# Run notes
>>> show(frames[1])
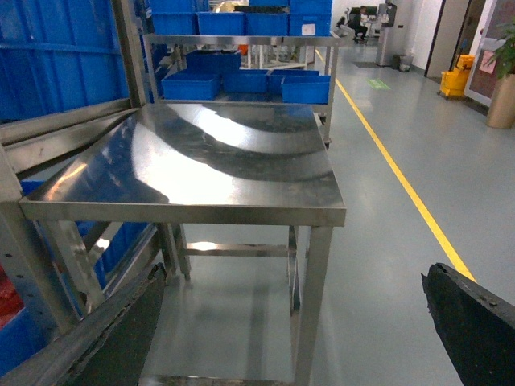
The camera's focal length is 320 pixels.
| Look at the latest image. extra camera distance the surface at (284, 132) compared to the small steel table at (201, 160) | 0.163 metres |
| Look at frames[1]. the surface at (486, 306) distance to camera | 0.079 metres |
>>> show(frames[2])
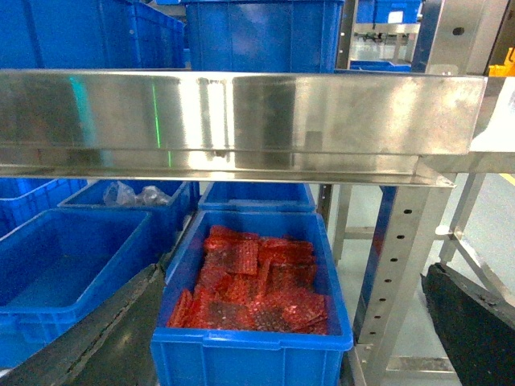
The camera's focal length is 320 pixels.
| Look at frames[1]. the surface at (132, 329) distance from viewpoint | 0.080 metres |
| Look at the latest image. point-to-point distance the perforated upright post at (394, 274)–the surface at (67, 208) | 0.902 metres |
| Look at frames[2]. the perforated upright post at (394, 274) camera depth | 0.557 metres |
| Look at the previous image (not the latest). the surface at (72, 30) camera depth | 0.815 metres |
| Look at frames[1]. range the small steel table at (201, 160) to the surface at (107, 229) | 0.264 metres |
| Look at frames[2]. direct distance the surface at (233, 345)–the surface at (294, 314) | 0.177 metres |
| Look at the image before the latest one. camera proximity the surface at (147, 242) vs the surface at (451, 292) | the surface at (451, 292) |
